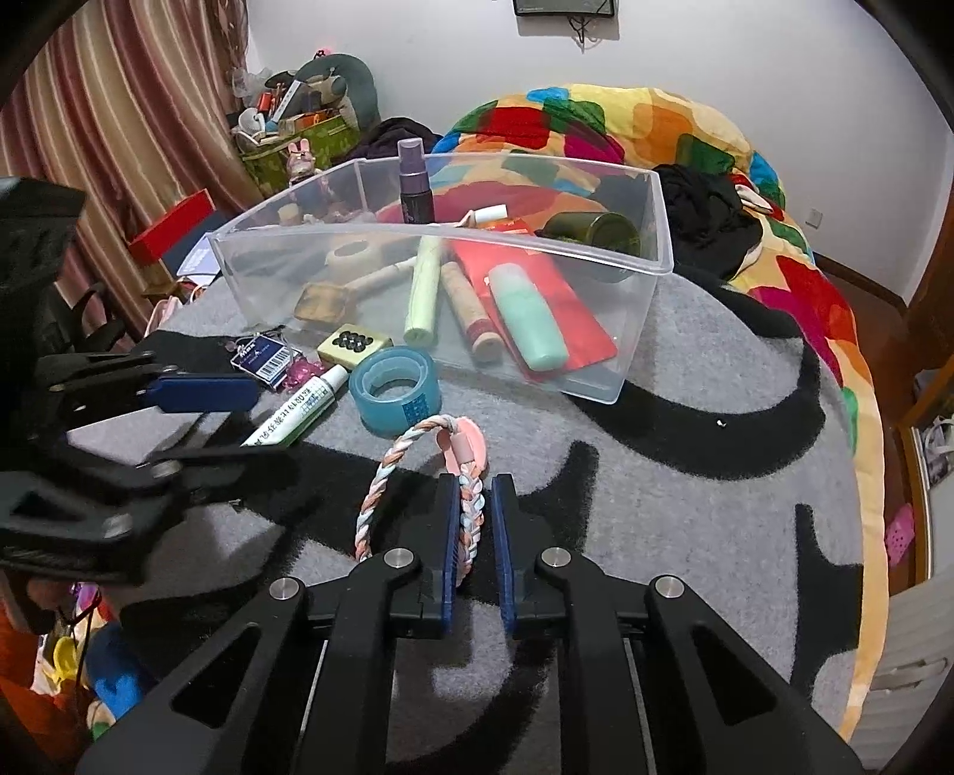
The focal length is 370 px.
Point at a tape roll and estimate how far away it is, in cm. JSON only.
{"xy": [389, 415], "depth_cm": 14.8}
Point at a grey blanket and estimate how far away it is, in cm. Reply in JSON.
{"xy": [716, 474], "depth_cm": 12.8}
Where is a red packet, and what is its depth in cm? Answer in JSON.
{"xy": [588, 343], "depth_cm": 13.7}
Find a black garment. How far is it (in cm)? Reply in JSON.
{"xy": [710, 227], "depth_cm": 46.7}
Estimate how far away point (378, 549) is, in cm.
12.1
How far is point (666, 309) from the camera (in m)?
0.195
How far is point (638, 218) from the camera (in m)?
0.218
